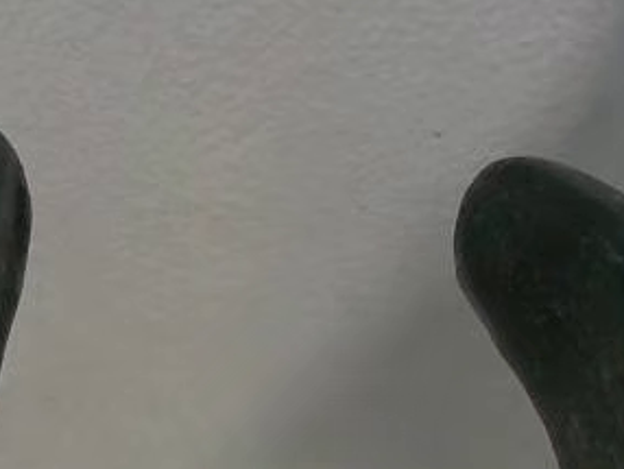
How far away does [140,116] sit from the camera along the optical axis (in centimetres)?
23.5

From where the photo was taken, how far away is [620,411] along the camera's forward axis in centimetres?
7.8

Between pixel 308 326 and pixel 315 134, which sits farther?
pixel 308 326

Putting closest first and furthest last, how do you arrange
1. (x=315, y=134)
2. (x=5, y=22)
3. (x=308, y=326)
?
(x=5, y=22) → (x=315, y=134) → (x=308, y=326)

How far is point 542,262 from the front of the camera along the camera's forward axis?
9.3 cm

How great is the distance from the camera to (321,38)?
22.3cm

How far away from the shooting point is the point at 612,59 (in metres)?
0.237

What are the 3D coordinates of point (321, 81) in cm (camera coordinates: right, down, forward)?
(0.2, -4.0, 23.3)

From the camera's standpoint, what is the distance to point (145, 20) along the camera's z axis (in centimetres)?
21.3

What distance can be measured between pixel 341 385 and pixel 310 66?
13.9 centimetres

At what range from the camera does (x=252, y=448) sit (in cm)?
35.4

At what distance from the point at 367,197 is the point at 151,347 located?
0.315 ft

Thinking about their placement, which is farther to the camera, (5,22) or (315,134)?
(315,134)

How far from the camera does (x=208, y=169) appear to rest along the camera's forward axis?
0.251 metres

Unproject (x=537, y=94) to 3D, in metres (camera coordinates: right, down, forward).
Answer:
(0.060, -0.038, 0.243)

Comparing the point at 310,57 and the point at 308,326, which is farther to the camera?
the point at 308,326

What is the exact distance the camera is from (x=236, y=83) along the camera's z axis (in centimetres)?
23.0

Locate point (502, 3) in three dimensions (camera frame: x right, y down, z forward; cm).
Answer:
(4.7, -5.7, 22.1)

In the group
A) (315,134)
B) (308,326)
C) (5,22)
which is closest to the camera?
(5,22)

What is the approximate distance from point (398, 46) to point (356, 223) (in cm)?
6.4

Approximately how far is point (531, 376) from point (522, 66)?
6.08 inches

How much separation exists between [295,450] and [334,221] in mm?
124

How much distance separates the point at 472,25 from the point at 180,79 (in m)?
0.075
